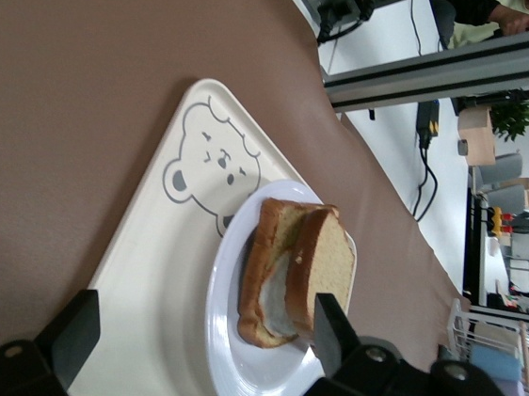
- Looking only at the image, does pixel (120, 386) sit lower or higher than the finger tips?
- Lower
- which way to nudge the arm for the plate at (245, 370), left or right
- Right
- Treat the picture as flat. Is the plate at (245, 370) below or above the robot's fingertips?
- Below
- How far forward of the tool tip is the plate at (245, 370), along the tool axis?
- 15.2 centimeters
